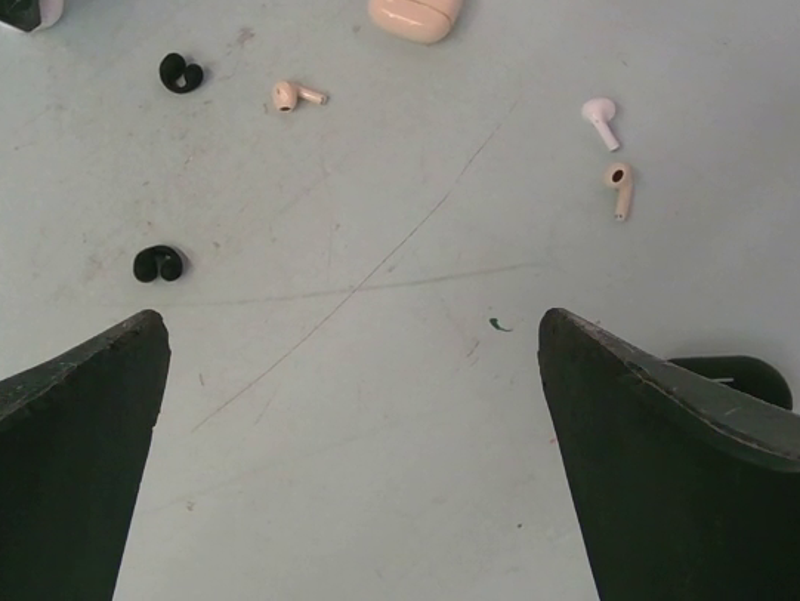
in the photo, which way should the gripper shift sideways to get in line with the beige case at 414,0?
Options: left | right
right
On the screen, which way vertically is the beige case at 414,0 from the beige earbud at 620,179? Up or down?
Options: down | up
up
Which side of the image would the beige case at 414,0 move toward on its way to the beige earbud, the left or the right?
Options: right | left
right
